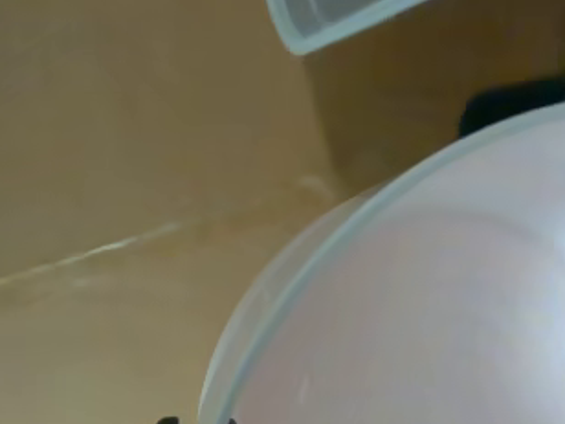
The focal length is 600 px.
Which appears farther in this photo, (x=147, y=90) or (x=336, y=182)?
(x=336, y=182)

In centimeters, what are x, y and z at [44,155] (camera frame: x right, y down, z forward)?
(-19.2, -4.6, 46.3)

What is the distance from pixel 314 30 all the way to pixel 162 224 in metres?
0.29

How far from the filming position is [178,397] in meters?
0.51

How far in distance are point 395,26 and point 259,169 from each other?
18.2cm

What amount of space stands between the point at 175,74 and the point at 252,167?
101 mm

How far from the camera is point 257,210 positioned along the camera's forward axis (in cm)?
51.8

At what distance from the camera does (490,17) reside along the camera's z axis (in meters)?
0.29

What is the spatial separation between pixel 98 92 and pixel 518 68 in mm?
318

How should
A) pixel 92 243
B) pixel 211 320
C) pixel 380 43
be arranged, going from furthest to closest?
pixel 211 320
pixel 92 243
pixel 380 43

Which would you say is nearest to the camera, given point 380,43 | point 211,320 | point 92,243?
point 380,43

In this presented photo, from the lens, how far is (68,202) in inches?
18.56

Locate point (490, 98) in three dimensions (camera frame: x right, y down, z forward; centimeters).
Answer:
(8.0, -4.4, 24.6)

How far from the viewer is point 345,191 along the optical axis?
0.54 metres

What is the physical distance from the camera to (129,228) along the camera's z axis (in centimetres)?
48.7

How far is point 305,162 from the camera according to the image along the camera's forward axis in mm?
530

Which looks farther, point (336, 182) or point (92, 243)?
point (336, 182)

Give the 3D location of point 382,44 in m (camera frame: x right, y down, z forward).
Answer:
(0.063, -0.108, 0.402)

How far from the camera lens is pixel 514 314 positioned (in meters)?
0.12

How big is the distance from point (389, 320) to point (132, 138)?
40.5 centimetres

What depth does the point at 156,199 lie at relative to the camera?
1.614 feet

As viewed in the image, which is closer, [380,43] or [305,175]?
[380,43]

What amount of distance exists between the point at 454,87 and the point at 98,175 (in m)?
0.28
